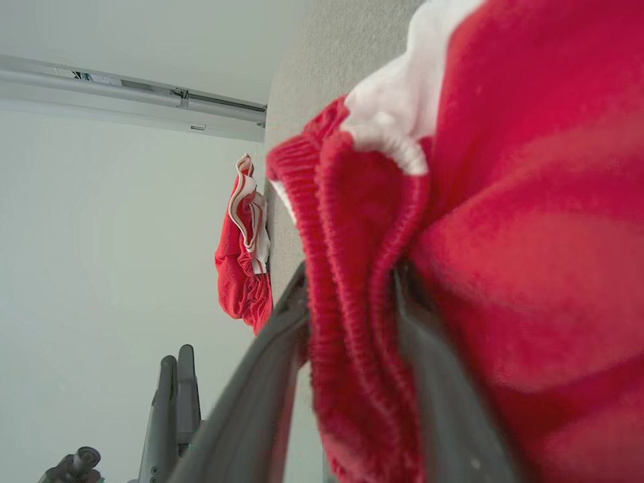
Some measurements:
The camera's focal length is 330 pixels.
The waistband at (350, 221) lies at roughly 0.098 metres from the camera.
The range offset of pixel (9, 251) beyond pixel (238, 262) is 0.280 metres.
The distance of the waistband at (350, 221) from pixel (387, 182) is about 0.017 metres.
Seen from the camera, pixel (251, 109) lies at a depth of 1.181 metres.
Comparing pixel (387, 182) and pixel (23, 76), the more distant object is pixel (23, 76).
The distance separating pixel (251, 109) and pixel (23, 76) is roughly 0.644 metres.
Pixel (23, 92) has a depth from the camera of 0.949 metres.
